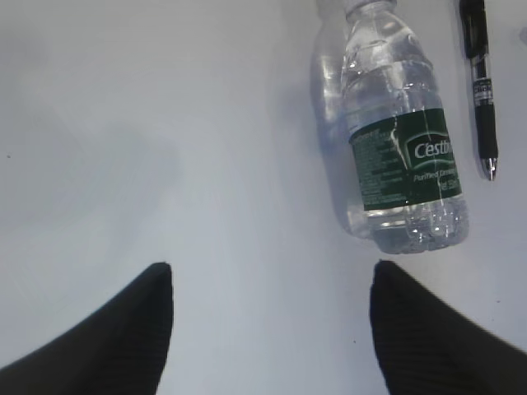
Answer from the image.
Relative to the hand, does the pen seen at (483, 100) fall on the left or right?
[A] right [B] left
A
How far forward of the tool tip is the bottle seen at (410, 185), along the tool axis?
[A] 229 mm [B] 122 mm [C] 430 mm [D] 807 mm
B
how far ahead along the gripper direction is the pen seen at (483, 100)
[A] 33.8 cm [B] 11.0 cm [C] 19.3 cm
C
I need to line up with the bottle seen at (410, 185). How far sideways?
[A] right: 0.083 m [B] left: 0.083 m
A
